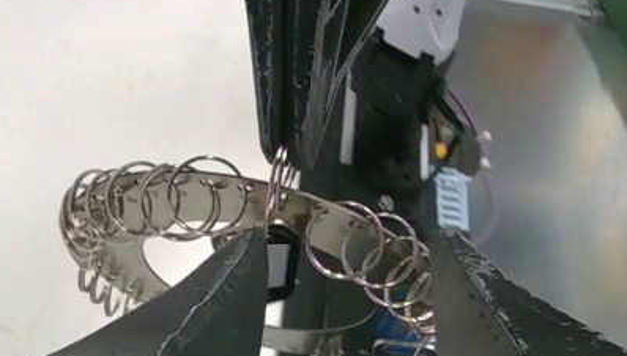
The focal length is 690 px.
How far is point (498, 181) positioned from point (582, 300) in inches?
5.53

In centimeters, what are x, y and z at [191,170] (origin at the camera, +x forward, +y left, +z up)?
(19.3, 3.4, 0.2)

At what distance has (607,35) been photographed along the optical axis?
82.3 cm

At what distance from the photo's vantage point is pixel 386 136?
65.5cm

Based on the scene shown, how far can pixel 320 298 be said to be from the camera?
59.0 centimetres

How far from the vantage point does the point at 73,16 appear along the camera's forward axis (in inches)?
29.35

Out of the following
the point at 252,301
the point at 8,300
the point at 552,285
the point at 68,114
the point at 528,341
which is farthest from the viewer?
the point at 68,114

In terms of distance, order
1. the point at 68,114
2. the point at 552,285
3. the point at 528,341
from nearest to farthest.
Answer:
1. the point at 528,341
2. the point at 552,285
3. the point at 68,114

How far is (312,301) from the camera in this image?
1.928 feet

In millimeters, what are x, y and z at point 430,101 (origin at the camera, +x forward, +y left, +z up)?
(626, -109, 71)

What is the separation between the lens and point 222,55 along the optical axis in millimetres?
733

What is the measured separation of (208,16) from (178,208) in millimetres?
604

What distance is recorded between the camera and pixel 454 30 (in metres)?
0.58

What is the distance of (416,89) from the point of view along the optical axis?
23.80 inches

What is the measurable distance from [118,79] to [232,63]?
116 mm

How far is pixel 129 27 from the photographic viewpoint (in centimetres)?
74.5

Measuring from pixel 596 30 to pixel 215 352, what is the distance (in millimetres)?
844

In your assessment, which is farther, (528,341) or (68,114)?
(68,114)

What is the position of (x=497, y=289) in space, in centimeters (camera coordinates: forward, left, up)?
(10.5, -2.9, -1.7)

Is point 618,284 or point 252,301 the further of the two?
point 618,284

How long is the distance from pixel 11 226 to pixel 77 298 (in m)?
0.09

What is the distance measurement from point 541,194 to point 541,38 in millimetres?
232

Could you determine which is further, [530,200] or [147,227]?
[530,200]
